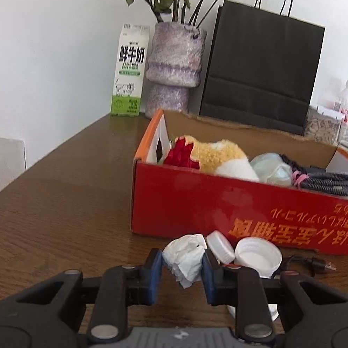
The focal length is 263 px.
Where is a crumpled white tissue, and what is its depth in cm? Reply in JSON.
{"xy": [186, 261], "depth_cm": 13.4}
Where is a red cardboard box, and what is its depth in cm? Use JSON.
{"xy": [255, 216], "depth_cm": 21.7}
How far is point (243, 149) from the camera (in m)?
0.424
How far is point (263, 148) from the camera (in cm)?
42.2
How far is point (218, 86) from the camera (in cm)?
56.2
